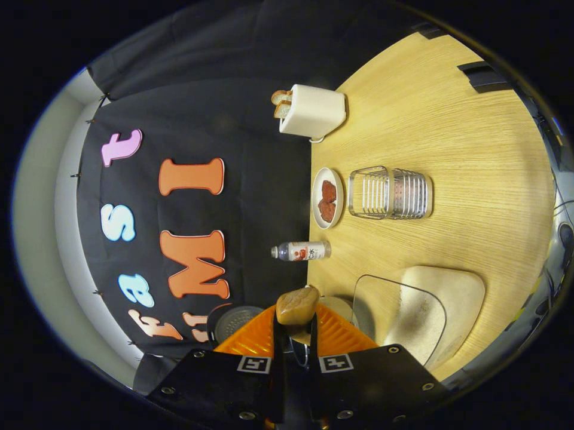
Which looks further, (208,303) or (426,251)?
(208,303)

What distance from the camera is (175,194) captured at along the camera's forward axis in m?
0.709

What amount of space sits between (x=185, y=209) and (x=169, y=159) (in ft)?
0.874

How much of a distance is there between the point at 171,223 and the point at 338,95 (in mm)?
817

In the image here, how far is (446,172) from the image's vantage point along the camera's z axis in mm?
192

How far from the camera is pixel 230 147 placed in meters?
0.736

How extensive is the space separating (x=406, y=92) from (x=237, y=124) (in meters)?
0.685

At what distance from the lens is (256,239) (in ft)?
2.644

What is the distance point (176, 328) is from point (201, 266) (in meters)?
0.533

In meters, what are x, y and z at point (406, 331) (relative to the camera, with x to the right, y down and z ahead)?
(0.207, 0.231, 0.222)

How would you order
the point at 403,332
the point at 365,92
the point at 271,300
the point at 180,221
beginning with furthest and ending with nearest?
the point at 271,300, the point at 180,221, the point at 365,92, the point at 403,332

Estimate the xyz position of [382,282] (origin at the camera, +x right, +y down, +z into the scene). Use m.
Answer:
(0.194, 0.154, 0.328)

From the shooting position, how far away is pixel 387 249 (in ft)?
1.134

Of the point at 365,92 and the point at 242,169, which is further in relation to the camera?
the point at 242,169

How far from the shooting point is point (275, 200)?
80.6 centimetres

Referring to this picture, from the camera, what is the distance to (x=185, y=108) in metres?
0.653

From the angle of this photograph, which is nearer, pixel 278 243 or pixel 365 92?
pixel 365 92

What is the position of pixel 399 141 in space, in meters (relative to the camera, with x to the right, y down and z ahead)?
(0.211, -0.161, 0.290)

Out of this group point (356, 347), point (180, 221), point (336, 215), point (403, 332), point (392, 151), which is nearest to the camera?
point (356, 347)

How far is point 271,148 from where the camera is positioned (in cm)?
77.3

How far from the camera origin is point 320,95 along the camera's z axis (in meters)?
0.386

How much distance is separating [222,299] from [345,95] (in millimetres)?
1053

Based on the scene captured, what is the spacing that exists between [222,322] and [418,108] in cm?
68.7
